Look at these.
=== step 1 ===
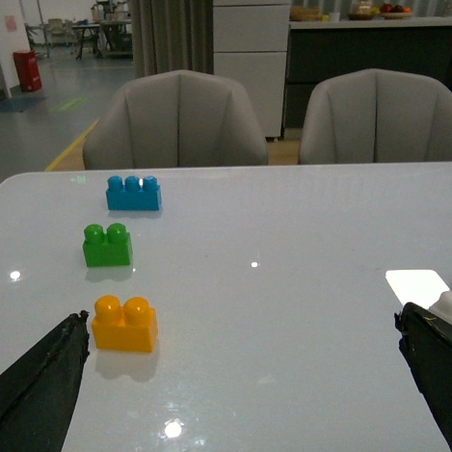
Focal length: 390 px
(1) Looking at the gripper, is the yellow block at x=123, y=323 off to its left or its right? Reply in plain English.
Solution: From what I can see, left.
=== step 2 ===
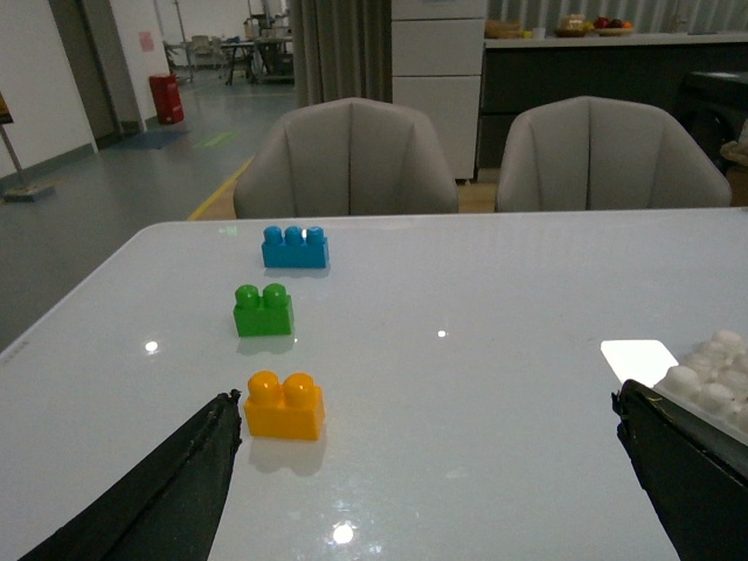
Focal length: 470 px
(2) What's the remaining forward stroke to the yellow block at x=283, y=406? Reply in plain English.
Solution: 21.7 cm.
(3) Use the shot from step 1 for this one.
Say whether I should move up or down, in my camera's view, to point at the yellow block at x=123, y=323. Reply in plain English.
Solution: Down, in the camera frame.
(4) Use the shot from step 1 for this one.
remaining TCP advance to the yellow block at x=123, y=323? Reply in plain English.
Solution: I'd say 21.7 cm.
